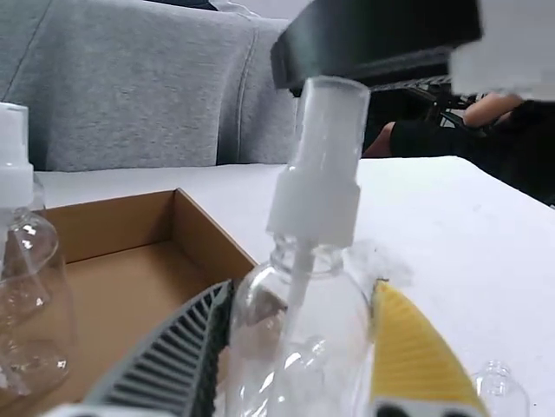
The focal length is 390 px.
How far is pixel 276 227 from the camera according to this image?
0.350 ft

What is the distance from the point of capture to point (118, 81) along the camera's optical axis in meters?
0.392

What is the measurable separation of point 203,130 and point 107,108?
0.347 feet

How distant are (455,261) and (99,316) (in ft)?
1.107

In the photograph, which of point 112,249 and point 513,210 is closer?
point 112,249

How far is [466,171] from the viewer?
0.663 meters

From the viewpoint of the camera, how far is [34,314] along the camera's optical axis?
0.186 meters

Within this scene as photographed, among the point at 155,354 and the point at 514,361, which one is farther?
the point at 514,361

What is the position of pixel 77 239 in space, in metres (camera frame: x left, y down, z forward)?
(0.148, 0.022, 0.289)

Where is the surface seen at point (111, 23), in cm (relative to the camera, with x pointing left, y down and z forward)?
(15.6, -17.3, 36.6)

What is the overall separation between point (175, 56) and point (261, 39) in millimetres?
111

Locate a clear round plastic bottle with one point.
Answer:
(290, 348)

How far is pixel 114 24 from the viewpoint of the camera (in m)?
0.368

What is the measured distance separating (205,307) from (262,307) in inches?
0.62

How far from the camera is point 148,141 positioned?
440mm

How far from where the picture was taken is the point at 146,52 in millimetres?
392

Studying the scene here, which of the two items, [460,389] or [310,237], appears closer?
[460,389]

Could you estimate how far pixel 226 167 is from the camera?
0.504 metres
